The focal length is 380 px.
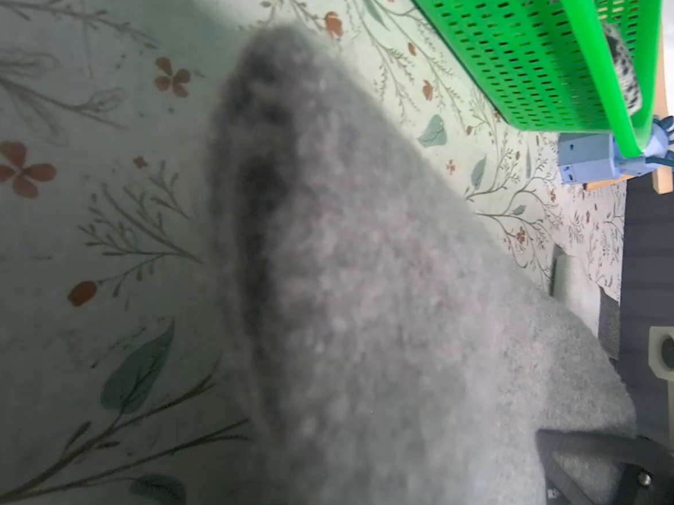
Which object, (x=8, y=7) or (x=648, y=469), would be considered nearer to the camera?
(x=8, y=7)

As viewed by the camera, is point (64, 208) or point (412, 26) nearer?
point (64, 208)

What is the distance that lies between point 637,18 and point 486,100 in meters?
0.148

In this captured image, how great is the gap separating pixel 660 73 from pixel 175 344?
0.497 metres

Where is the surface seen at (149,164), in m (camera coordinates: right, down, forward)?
(-0.062, -0.028, 0.146)

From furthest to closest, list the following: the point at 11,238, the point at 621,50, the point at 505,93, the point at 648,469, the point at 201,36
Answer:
the point at 505,93 > the point at 621,50 > the point at 648,469 > the point at 201,36 > the point at 11,238

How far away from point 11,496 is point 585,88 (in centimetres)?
31.4

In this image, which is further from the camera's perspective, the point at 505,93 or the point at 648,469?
the point at 505,93

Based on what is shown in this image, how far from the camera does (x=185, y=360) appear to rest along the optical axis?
15.1cm

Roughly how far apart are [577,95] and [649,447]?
0.207m

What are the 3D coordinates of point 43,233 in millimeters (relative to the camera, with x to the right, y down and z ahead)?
(-83, -5, 128)

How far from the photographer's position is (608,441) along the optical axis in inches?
7.78

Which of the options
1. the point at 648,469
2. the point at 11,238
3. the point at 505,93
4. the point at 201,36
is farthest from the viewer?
the point at 505,93

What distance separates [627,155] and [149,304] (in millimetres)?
300

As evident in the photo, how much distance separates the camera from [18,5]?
0.416 feet

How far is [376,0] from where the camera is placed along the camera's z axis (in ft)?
0.711

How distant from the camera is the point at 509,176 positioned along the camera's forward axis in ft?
1.040

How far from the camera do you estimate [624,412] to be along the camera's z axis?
21.1 centimetres

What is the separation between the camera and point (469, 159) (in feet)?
0.909

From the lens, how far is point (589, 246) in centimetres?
46.2

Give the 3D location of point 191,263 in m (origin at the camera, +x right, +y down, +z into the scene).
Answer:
(-0.052, 0.004, 0.153)

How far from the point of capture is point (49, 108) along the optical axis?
130 mm

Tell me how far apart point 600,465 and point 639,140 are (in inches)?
8.33
